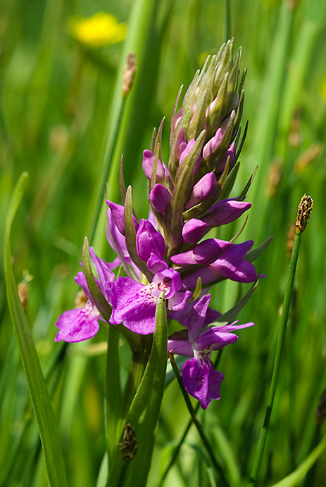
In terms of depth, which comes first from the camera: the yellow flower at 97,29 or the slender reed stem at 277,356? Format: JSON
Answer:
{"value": "slender reed stem"}
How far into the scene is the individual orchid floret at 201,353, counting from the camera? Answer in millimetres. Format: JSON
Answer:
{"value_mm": 132}
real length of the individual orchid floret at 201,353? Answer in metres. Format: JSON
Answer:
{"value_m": 0.020}
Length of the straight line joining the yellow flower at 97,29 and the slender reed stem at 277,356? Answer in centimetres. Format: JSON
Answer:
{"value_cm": 22.3}
